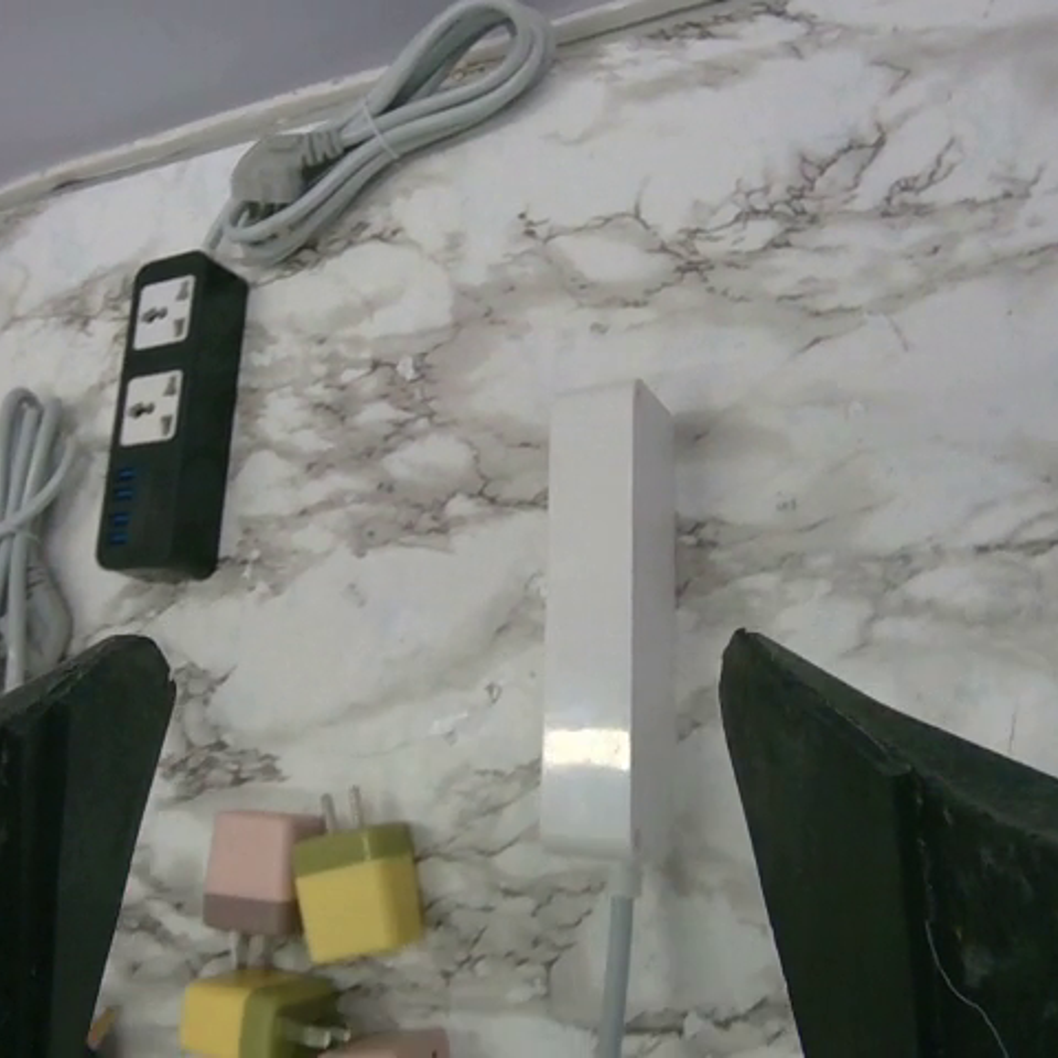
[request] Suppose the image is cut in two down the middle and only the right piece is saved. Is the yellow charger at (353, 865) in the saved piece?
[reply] no
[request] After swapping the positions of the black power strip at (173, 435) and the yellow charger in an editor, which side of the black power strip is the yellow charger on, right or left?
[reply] left
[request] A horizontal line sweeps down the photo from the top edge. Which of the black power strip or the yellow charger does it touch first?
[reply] the black power strip
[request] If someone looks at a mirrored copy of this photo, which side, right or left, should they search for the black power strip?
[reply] right
